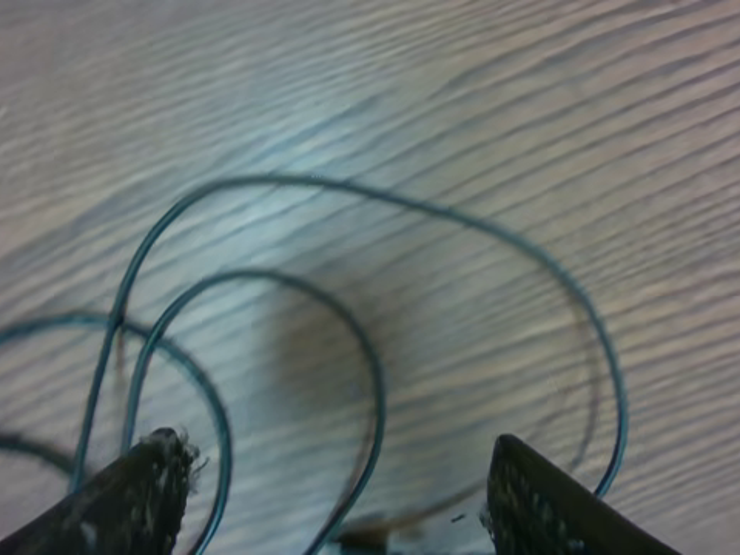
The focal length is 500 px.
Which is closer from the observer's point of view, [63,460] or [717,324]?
[63,460]

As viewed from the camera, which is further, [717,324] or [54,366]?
[717,324]

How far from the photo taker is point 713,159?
232mm

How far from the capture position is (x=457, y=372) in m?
0.223

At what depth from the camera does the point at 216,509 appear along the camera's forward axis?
0.215 meters

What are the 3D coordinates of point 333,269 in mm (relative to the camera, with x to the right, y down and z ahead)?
(-16, -4, 217)

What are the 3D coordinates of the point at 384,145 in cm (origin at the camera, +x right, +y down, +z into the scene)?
(0.6, -5.7, 21.8)

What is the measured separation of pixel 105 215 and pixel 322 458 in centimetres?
14.1

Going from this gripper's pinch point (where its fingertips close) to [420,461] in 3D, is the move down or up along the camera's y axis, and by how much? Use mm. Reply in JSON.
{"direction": "down", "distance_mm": 47}

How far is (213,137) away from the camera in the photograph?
0.211 m

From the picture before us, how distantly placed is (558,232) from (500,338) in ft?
0.177

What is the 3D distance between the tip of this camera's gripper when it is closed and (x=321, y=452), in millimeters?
132

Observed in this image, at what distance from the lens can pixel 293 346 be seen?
21.6 cm

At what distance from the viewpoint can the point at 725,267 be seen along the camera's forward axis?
23.4 cm

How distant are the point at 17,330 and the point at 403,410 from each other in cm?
17.0

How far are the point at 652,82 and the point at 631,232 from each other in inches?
2.67

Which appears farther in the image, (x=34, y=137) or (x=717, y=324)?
(x=717, y=324)

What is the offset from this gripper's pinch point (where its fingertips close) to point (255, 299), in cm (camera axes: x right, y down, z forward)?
(-4.5, -2.5, 11.9)

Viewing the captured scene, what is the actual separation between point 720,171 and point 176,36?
24.9cm

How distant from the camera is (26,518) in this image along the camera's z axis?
0.682 ft

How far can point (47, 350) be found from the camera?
0.207m

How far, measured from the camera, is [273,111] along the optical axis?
21.3 centimetres

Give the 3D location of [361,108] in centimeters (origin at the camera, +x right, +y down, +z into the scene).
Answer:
(-0.4, -7.3, 21.7)

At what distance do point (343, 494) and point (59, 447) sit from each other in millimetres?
125

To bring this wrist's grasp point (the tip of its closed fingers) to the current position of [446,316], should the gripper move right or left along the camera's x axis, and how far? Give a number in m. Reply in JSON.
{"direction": "right", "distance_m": 0.038}
